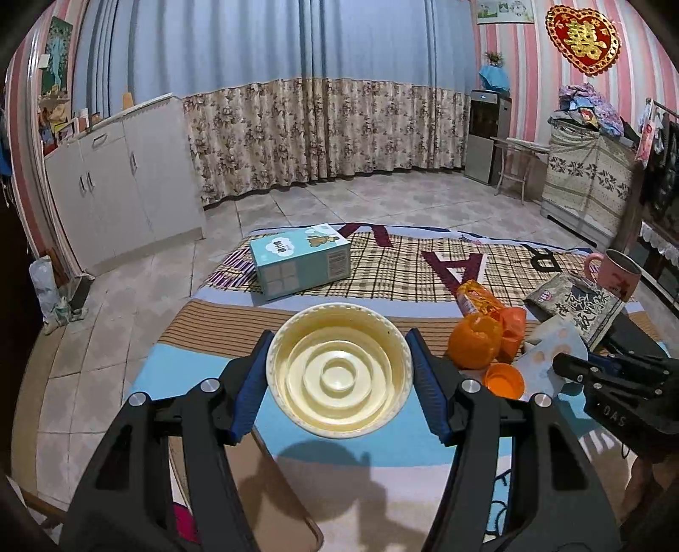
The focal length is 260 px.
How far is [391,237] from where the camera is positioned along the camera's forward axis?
0.391m

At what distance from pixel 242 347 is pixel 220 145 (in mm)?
2012

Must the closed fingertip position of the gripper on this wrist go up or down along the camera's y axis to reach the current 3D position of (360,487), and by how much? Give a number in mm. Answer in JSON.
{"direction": "down", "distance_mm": 106}

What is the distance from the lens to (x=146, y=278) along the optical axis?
3.804 ft

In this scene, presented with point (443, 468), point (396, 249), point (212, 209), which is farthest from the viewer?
point (212, 209)

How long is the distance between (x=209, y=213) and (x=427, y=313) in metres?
1.970

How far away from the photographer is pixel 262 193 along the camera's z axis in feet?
6.886

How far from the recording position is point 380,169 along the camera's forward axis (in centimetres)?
243.9

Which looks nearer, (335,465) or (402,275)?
(335,465)

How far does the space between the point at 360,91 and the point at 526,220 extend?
1753 millimetres

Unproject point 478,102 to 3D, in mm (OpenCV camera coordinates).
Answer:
(1449, -1755, 2042)

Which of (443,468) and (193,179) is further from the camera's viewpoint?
(193,179)

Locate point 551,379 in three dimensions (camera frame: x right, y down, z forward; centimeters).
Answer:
(17.7, 9.1, 15.2)

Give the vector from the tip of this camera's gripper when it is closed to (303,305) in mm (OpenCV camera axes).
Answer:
(-38, 3, 146)

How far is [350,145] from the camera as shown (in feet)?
7.141

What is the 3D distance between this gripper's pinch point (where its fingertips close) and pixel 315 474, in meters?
0.103

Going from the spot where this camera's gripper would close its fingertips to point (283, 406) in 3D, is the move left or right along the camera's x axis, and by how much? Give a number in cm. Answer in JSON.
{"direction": "left", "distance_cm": 2.1}

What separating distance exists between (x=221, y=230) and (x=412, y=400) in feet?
5.382

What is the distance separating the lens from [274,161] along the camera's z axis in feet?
6.520

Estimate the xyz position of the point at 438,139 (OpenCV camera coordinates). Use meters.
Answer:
(1.048, -1.382, 2.402)

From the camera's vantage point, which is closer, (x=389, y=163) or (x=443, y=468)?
(x=443, y=468)

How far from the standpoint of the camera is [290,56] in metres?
1.528

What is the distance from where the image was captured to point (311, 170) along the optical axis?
215.8cm

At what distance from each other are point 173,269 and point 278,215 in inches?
30.56

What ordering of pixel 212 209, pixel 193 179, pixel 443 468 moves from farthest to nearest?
1. pixel 212 209
2. pixel 193 179
3. pixel 443 468

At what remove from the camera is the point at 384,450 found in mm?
149

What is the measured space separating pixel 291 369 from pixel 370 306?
0.176 meters
